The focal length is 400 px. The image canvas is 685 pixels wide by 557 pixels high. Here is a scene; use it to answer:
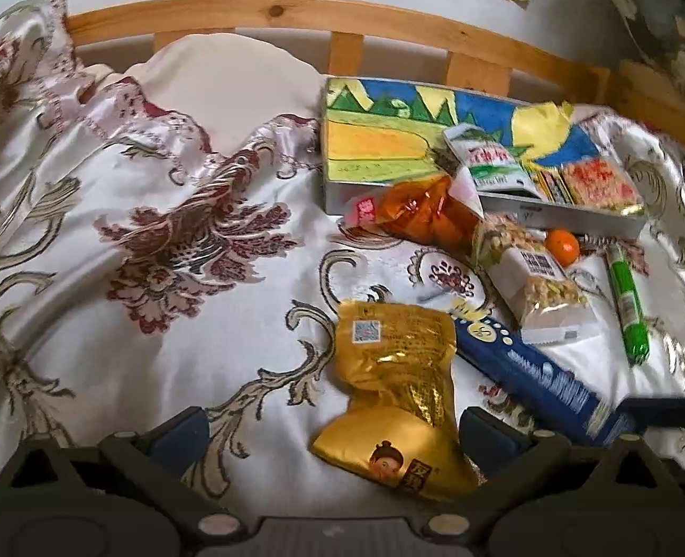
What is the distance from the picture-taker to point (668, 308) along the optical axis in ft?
0.817

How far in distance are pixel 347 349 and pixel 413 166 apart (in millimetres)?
267

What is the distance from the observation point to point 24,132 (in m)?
0.264

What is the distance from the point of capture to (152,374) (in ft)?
0.542

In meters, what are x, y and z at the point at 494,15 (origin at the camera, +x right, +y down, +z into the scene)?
(0.273, -0.483, 0.553)

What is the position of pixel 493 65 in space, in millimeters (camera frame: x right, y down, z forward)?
(251, -362, 552)

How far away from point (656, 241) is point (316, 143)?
40.3 centimetres

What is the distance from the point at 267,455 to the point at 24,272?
0.146 meters

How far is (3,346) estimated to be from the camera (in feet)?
0.363

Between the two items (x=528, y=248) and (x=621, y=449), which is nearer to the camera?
(x=621, y=449)

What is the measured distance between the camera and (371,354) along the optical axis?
0.180 meters

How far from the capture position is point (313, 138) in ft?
1.314

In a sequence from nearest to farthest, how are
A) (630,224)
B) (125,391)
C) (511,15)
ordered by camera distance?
1. (125,391)
2. (630,224)
3. (511,15)

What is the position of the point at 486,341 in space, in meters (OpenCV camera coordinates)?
(0.074, 0.031, 0.190)

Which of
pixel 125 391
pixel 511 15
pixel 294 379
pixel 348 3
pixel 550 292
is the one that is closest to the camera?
pixel 125 391

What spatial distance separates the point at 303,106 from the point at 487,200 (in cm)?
25.9

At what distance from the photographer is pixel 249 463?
137 millimetres

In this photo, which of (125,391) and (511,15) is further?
(511,15)

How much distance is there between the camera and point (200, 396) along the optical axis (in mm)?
166

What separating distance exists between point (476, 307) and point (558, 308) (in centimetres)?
6.0

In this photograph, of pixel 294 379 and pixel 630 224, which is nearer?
pixel 294 379

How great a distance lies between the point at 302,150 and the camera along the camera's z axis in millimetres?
387

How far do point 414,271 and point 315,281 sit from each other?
75 mm
